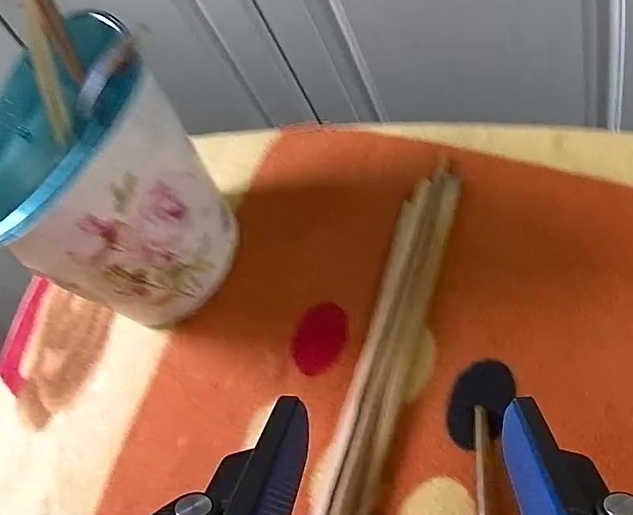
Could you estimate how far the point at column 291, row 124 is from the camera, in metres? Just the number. 0.683
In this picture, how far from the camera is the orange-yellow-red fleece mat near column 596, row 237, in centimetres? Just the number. 19.4
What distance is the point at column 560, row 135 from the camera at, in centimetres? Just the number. 22.9
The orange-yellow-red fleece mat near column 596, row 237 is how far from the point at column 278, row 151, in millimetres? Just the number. 194
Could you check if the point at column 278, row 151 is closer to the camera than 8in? no
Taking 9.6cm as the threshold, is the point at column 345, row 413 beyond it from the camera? yes
